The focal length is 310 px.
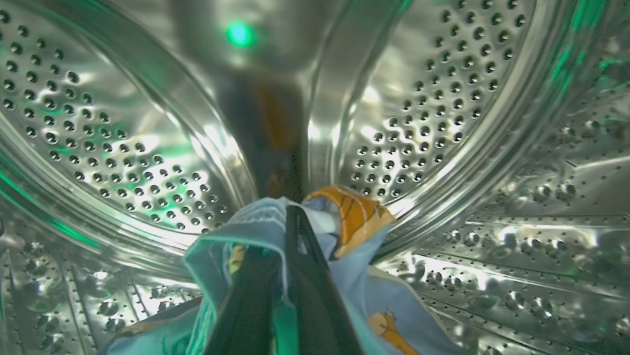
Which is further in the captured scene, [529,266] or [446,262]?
[446,262]

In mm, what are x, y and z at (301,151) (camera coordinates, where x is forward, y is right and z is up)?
(262, -13, 22)

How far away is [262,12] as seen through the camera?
20.6 centimetres

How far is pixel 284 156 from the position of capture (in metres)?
0.267

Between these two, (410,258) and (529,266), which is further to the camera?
(410,258)

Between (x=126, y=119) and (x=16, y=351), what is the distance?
0.623ft

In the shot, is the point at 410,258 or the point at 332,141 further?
the point at 410,258

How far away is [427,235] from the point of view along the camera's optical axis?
322mm

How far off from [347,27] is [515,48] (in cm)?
15.9

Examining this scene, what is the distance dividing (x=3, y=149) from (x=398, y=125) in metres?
0.366

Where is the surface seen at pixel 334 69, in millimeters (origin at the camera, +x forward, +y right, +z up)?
(225, 14, 80)

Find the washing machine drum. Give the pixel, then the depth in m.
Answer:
(100,132), 0.265 m

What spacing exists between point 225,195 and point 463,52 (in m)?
0.256

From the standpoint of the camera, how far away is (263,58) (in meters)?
0.221

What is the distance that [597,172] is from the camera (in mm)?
222

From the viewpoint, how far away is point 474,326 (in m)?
0.245

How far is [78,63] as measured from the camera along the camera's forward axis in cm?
22.8

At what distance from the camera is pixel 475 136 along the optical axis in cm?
30.4
